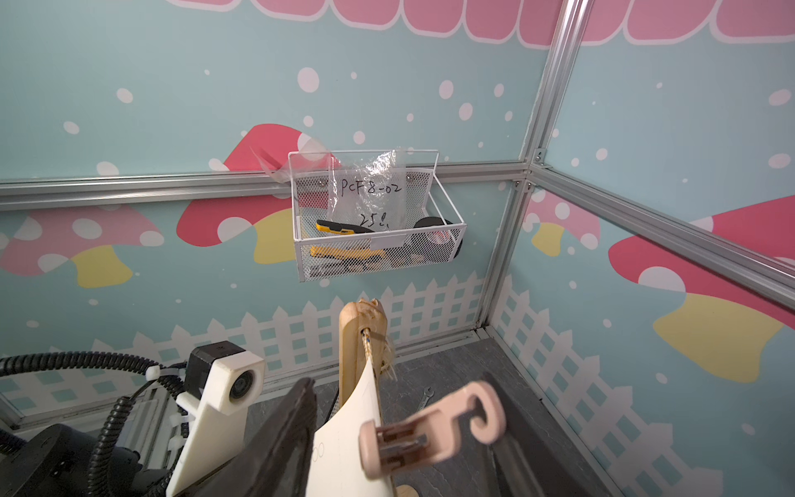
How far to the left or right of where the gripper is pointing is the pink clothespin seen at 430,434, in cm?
right: 1.0 cm
